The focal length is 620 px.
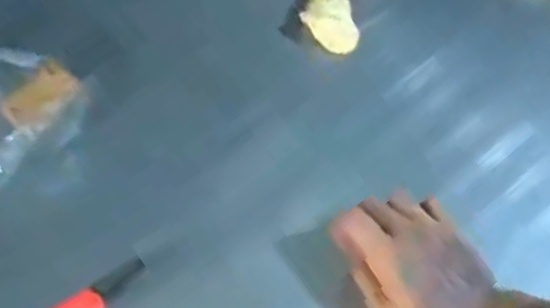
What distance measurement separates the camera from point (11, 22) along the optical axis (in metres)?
0.814

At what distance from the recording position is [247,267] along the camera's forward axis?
607 mm

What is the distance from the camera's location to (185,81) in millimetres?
642

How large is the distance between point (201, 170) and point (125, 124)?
0.083 meters

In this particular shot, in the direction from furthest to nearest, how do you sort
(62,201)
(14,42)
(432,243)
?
(14,42) > (62,201) > (432,243)

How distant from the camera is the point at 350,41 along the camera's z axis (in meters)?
0.617

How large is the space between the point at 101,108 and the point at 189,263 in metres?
0.168

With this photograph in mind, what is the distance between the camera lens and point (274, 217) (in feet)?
2.067

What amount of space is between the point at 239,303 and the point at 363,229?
178 millimetres

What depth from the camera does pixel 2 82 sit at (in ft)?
2.072

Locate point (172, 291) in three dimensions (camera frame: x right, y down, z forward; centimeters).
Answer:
(-9.3, 12.9, 58.1)

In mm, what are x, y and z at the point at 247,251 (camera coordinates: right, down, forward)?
(-26, 97, 614)

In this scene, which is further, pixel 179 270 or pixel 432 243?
pixel 179 270

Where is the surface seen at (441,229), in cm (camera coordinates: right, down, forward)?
(13.1, 6.0, 47.3)

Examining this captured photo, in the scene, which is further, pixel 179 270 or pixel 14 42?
pixel 14 42

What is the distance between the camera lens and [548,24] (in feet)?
2.113

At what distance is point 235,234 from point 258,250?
28 mm

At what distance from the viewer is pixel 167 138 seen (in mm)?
624

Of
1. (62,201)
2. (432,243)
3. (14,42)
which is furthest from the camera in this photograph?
(14,42)

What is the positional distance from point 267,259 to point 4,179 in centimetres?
24.1

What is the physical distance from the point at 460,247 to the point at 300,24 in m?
0.294

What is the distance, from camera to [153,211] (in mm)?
606

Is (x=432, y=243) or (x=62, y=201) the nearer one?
(x=432, y=243)
